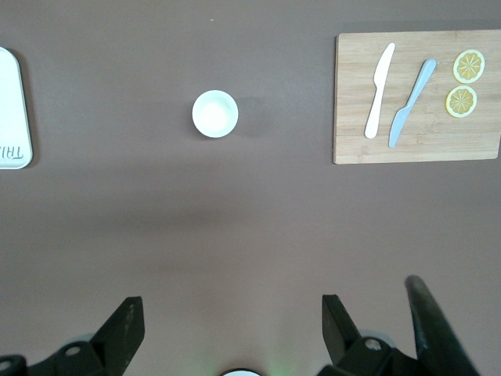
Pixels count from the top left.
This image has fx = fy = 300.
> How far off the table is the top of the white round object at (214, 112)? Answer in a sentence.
Measured up from the table, the highest point of the white round object at (214, 112) is at 0.074m.
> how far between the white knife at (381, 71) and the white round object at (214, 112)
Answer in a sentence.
Going straight from the white knife at (381, 71) to the white round object at (214, 112) covers 0.323m.
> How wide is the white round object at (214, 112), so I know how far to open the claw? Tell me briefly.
Edge to edge, the white round object at (214, 112) spans 0.075m.
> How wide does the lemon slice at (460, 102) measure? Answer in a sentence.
A grasp on the lemon slice at (460, 102) requires a jaw opening of about 0.059m.
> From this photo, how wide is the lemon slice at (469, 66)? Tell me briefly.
The lemon slice at (469, 66) has a width of 0.059m.
